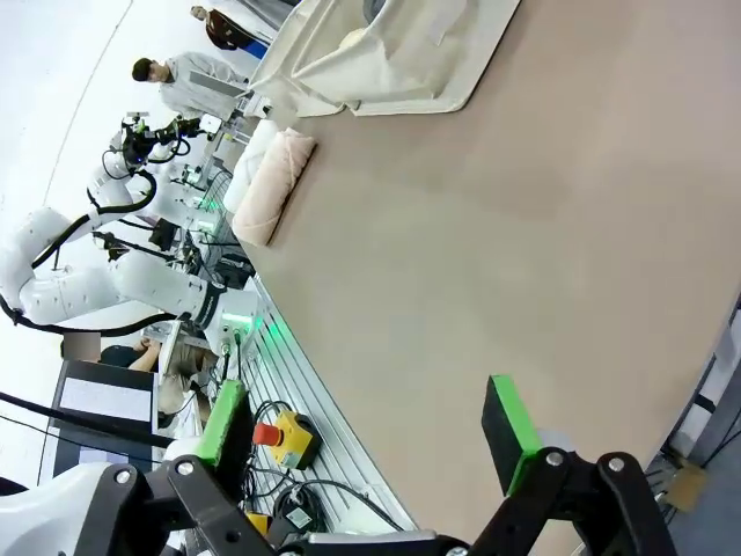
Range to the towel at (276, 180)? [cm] Close to 70cm.
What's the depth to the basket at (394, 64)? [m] 0.36m.
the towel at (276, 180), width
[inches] Around 3in, I'd say.
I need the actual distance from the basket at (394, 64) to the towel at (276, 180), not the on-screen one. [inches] Approximately 15in.
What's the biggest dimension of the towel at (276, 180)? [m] It's 0.22m long.
